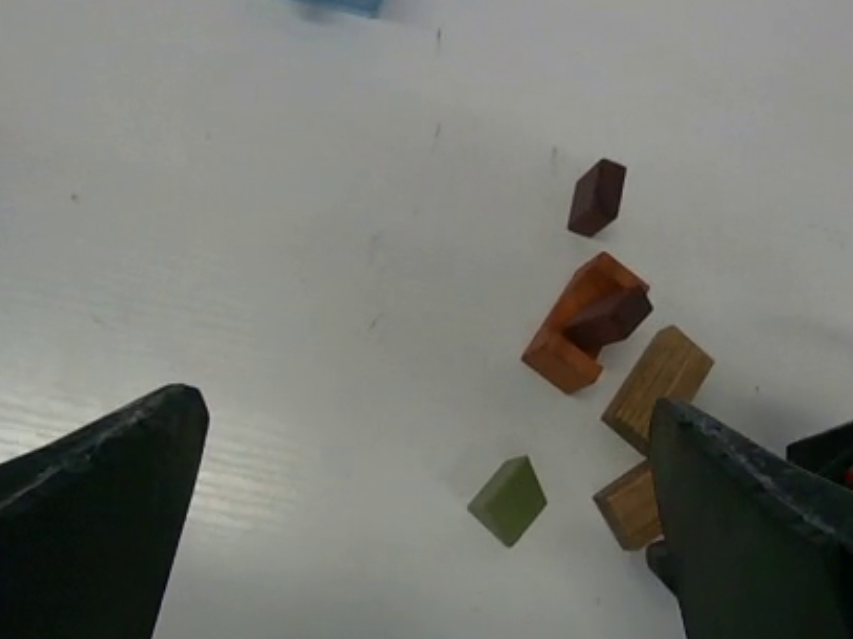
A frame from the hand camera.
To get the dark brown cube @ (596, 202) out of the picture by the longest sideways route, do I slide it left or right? Left
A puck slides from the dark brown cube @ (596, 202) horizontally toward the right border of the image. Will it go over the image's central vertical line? No
